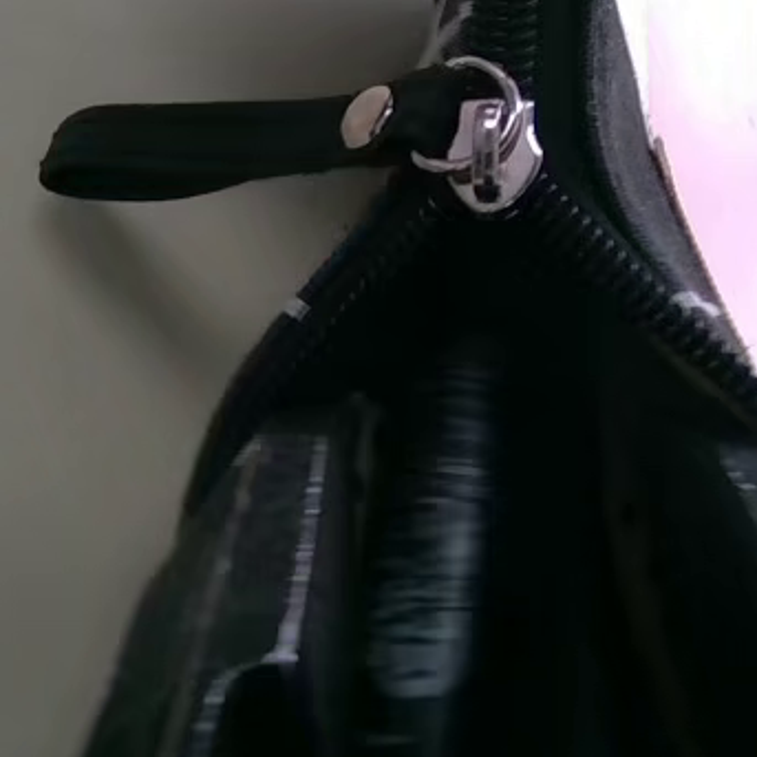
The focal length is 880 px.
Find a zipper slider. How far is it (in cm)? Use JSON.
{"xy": [493, 160], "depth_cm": 8.4}
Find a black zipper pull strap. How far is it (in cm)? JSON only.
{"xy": [168, 151], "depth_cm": 10.2}
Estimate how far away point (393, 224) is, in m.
0.087
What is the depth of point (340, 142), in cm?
9.2
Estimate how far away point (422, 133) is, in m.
0.085
